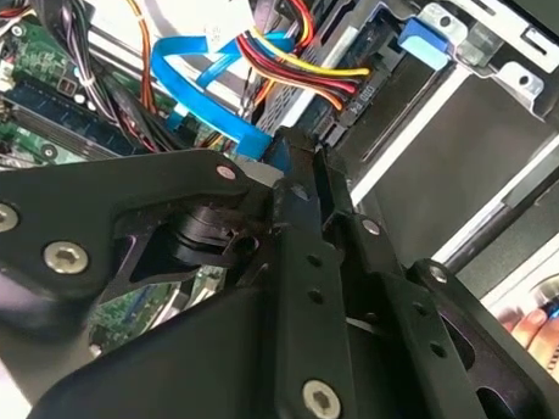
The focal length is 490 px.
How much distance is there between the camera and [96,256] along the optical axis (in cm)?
7.2

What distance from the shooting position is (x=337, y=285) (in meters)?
0.088

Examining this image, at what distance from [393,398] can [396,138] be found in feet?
0.386

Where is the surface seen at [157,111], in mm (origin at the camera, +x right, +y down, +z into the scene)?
(-70, -57, 276)

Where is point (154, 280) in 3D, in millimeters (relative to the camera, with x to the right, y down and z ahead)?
(-27, 16, 106)

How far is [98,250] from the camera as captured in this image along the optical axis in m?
0.073

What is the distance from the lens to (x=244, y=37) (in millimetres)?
169

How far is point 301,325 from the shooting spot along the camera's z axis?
7.4 centimetres

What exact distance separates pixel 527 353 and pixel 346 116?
0.303ft

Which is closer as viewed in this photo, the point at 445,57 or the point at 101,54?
the point at 445,57

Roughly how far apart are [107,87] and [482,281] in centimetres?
20.5

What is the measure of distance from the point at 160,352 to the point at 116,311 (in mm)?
387

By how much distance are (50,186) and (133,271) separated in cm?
2.9

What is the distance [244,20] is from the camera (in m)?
0.166

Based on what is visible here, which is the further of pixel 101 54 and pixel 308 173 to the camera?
pixel 101 54

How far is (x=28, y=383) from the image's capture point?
6.2 centimetres

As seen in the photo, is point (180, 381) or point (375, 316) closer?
point (180, 381)

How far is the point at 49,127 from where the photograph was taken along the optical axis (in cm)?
30.6

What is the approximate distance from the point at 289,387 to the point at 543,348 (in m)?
0.412

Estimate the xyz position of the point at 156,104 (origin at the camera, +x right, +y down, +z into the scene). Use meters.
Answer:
(-0.071, -0.061, 0.278)

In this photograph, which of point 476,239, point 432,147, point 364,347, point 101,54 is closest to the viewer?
point 364,347

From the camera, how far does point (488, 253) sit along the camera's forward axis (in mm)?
185

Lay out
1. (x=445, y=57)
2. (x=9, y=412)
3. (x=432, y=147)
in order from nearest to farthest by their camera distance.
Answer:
(x=9, y=412)
(x=445, y=57)
(x=432, y=147)
